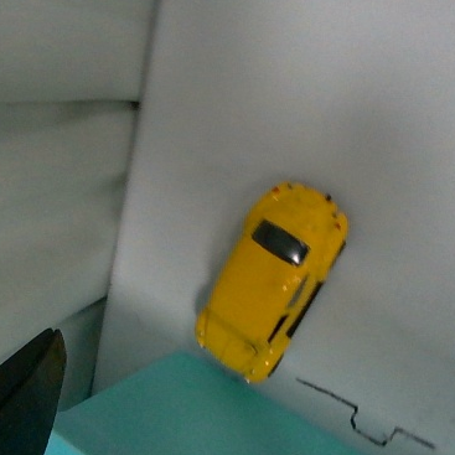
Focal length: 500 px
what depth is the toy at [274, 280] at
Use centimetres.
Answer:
21.4 centimetres
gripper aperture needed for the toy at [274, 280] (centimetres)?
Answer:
4.3 centimetres
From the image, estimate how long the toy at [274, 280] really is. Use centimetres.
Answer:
9.5 centimetres
